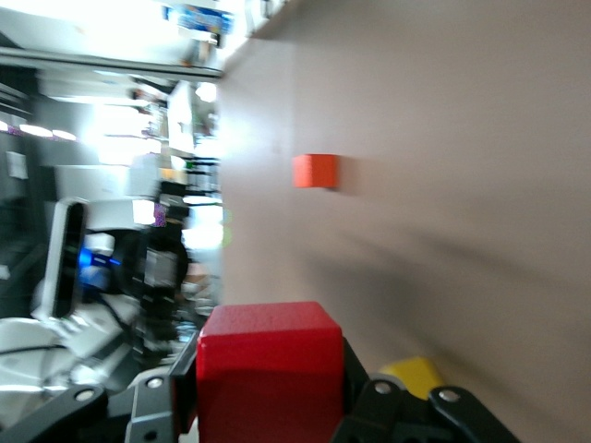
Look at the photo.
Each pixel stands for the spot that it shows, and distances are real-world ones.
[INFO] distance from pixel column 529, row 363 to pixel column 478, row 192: 14 cm
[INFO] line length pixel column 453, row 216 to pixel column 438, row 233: 3 cm
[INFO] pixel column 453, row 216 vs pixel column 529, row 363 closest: pixel column 529, row 363
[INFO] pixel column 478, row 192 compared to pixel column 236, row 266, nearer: pixel column 478, row 192
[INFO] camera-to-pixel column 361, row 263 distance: 49 cm
